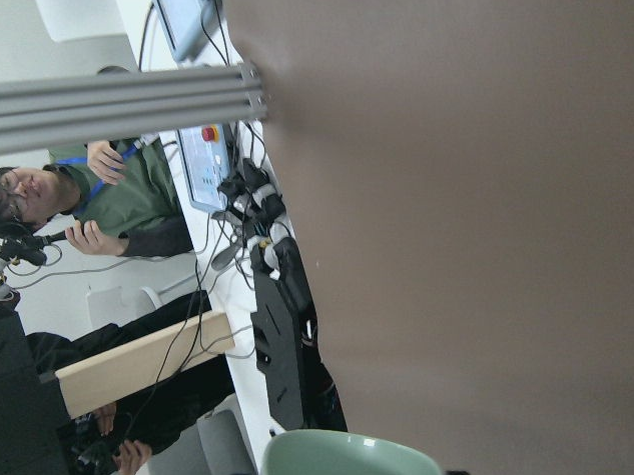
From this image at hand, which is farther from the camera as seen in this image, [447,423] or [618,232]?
[447,423]

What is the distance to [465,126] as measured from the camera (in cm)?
38.0

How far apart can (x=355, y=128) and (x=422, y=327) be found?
0.217 m

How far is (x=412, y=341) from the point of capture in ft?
1.635

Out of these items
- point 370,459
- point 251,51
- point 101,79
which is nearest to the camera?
point 370,459

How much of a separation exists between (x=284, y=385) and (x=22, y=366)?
593 mm

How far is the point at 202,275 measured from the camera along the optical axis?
1.267 m

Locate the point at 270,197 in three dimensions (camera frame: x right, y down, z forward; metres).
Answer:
(-0.081, -0.071, 0.821)

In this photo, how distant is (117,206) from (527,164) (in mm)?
1317

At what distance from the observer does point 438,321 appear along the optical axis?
0.460 meters

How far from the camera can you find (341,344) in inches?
24.02

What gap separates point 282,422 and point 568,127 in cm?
60.2

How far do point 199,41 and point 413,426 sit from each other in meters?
0.761

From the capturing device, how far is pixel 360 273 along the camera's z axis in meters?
0.540

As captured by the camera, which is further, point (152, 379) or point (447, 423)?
point (152, 379)

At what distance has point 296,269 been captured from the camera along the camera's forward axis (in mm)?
664

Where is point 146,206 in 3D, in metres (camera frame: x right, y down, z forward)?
(-0.517, -0.094, 1.415)

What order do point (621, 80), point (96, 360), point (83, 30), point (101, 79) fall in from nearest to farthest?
point (621, 80) < point (101, 79) < point (96, 360) < point (83, 30)

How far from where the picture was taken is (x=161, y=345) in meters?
1.099

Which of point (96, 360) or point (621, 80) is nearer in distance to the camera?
point (621, 80)

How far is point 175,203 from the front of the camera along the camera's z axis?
143.4cm

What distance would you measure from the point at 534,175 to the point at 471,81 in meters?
0.088

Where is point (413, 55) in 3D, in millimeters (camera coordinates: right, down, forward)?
(82, -156, 401)
